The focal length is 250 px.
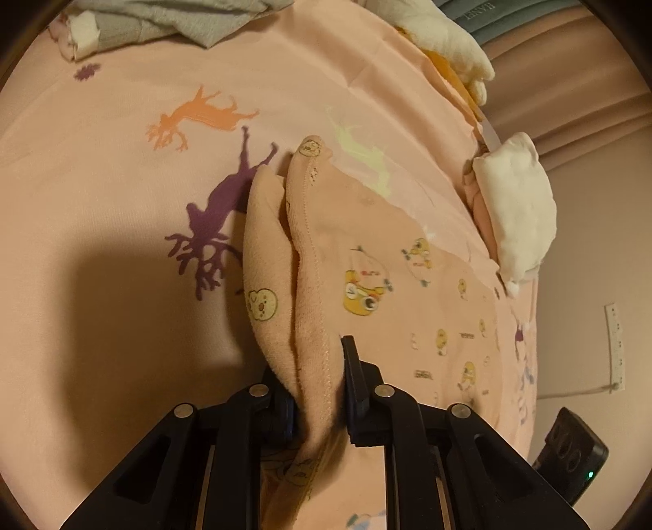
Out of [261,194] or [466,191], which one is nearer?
[261,194]

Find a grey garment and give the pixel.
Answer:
[183, 24]

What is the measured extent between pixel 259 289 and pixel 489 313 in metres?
0.341

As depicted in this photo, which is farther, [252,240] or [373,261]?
[373,261]

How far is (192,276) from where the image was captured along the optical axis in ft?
0.345

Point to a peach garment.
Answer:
[407,285]

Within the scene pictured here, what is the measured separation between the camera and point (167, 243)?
0.100 meters

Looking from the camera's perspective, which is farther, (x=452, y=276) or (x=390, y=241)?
(x=452, y=276)

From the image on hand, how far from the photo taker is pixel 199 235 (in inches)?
4.38

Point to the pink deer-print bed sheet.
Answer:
[102,195]

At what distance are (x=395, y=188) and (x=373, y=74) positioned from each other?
180 millimetres

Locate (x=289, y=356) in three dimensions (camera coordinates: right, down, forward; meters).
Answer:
(-0.013, 0.028, 0.089)

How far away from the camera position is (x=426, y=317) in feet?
0.635

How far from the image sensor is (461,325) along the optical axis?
23.9 centimetres

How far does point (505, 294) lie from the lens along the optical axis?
0.422 meters

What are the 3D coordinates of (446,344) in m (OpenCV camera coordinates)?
(0.111, 0.059, 0.207)

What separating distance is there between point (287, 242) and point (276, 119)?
0.391 feet

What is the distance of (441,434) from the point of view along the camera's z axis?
6.3 centimetres

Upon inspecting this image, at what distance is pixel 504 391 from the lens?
31.7 centimetres

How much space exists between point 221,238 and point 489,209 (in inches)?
16.31
